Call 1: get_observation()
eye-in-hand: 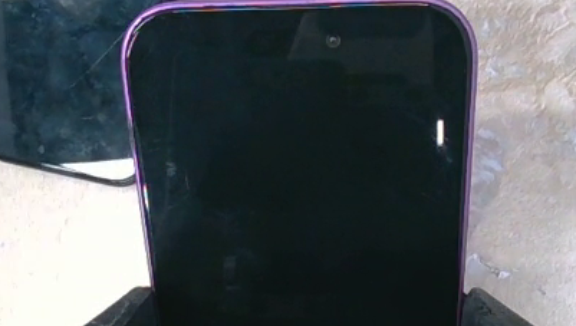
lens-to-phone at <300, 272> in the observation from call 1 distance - 136 millimetres.
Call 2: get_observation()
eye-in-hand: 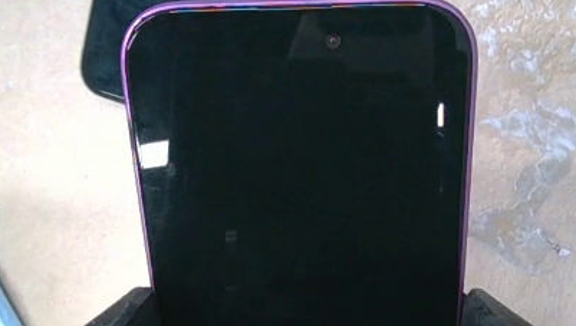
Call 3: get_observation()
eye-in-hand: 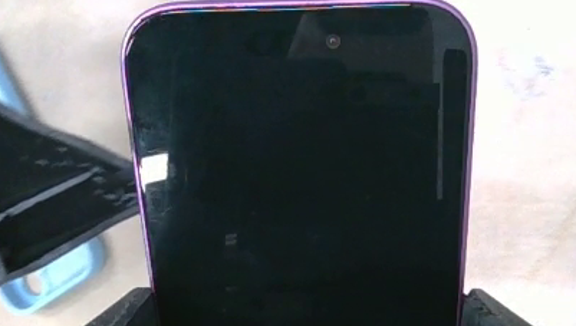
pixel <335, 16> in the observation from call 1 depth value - 123 millimetres.
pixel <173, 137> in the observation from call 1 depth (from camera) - 132 millimetres.
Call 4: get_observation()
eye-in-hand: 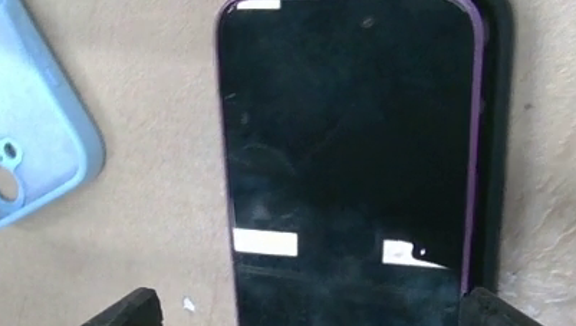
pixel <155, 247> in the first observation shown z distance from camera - 138 millimetres.
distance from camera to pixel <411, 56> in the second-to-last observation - 123 millimetres.
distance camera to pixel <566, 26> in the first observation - 194 millimetres.
